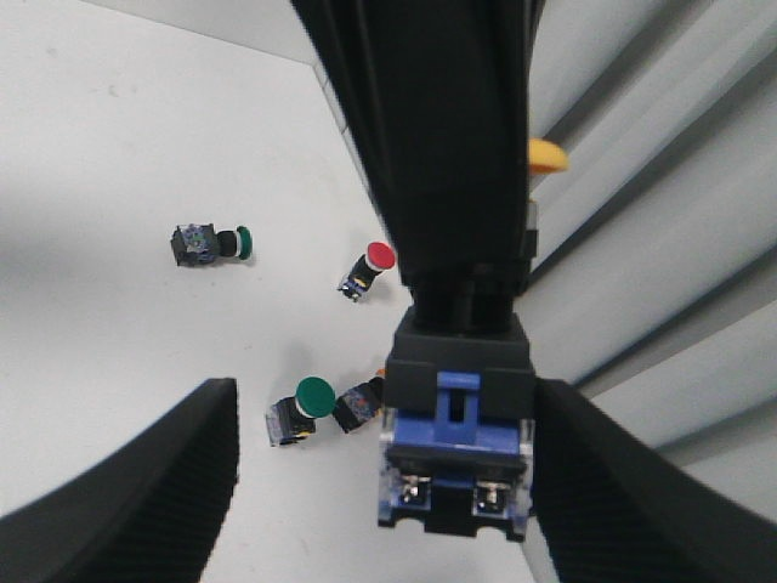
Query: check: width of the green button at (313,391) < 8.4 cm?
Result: yes
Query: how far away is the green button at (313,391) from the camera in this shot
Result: ~21.3 in
